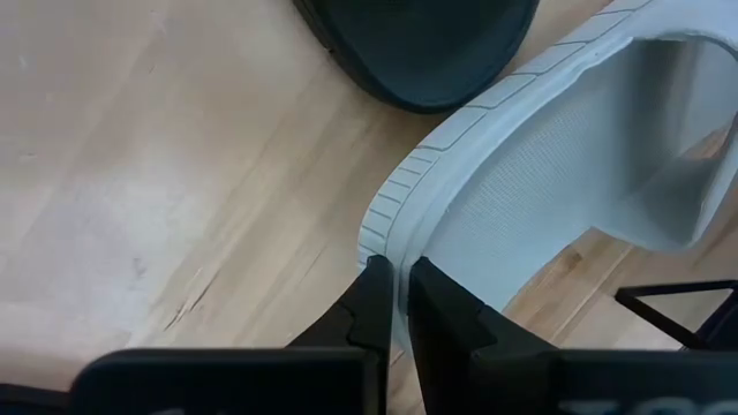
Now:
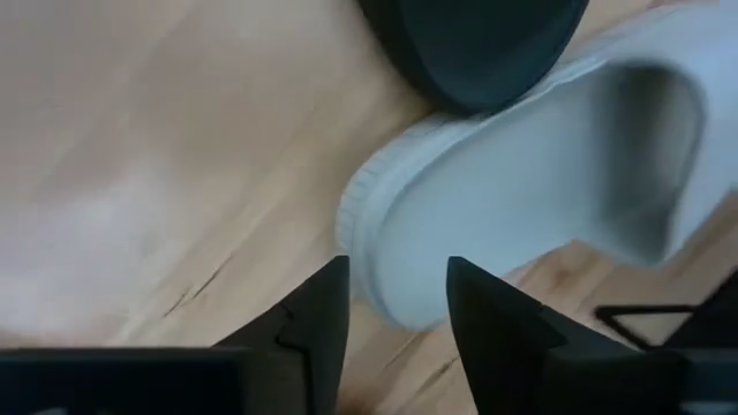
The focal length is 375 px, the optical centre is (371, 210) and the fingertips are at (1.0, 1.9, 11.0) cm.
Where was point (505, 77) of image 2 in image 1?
[460, 75]
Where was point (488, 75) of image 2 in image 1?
[440, 75]
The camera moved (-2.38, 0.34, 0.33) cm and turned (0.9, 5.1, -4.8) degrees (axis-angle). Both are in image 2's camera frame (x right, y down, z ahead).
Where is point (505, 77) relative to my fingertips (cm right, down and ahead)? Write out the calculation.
Match in image 1: (460, 75)
Lens distortion: small
Corrected for the turn = (460, 75) rotated by (-0.9, -5.1, 4.8) degrees = (435, 90)
Parallax in x = 435 - 505 = -70 px
Pixels from centre = 435 - 371 = 64 px
Depth = (focal length * move right - pixels from centre * move ahead) / parallax = (375 * (-2.38) - 64 * 0.33) / (-70) = (-892.5 - 21.12) / (-70) = -913.62 / (-70) = 13.1 cm
Right of the camera = (x - centre x) * depth / focal length = (505 - 371) * 13.1 / 375 = 4.7 cm
Down from the camera = (y - centre y) * depth / focal length = (77 - 210) * 13.1 / 375 = -4.6 cm
Offset = (right, down, depth) - fingertips = (4.7, -4.6, 13.1) - (1.0, 1.9, 11.0) = (3.7, -6.5, 2.1) cm
Between the fingers? no
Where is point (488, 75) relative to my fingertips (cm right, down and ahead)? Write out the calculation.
Match in image 1: (440, 75)
Lens distortion: small
Corrected for the turn = (440, 75) rotated by (-0.9, -5.1, 4.8) degrees = (416, 88)
Parallax in x = 416 - 488 = -72 px
Pixels from centre = 416 - 371 = 45 px
Depth = (focal length * move right - pixels from centre * move ahead) / parallax = (375 * (-2.38) - 45 * 0.33) / (-72) = (-892.5 - 14.85) / (-72) = -907.35 / (-72) = 12.6 cm
Right of the camera = (x - centre x) * depth / focal length = (488 - 371) * 12.6 / 375 = 3.9 cm
Down from the camera = (y - centre y) * depth / focal length = (75 - 210) * 12.6 / 375 = -4.5 cm
Offset = (right, down, depth) - fingertips = (3.9, -4.5, 12.6) - (1.0, 1.9, 11.0) = (2.9, -6.4, 1.6) cm
Between the fingers? no
